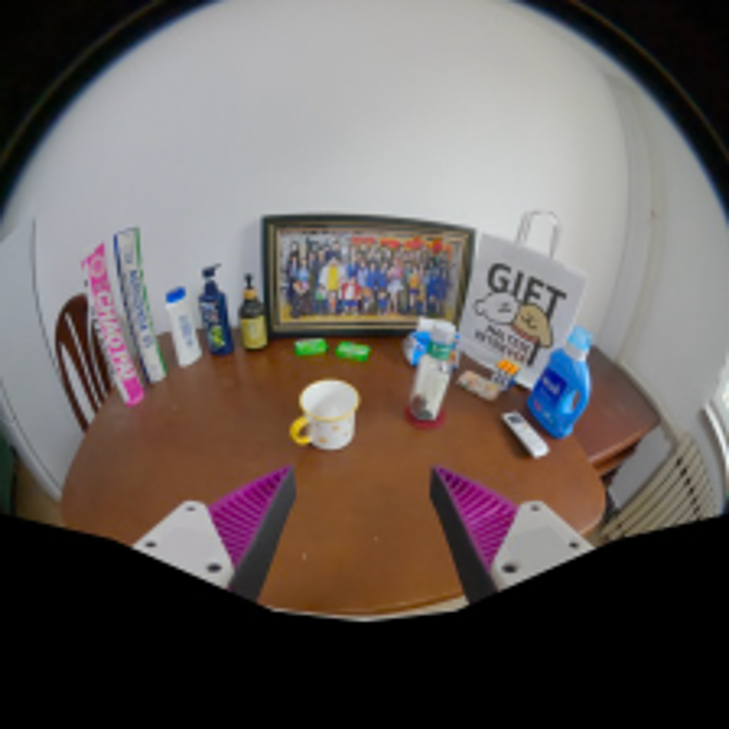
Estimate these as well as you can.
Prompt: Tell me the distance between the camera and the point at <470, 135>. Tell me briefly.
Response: The depth of the point at <470, 135> is 59.8 cm.

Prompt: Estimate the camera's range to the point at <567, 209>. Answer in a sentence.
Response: From the look of it, the point at <567, 209> is 75.6 cm from the camera.

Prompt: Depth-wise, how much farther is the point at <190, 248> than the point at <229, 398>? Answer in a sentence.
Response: Measured from the camera, the point at <190, 248> sits behind the point at <229, 398> by 10.8 cm.

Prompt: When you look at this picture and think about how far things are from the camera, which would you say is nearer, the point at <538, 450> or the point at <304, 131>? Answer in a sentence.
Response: Between the point at <538, 450> and the point at <304, 131>, the one closer to the camera is the point at <538, 450>.

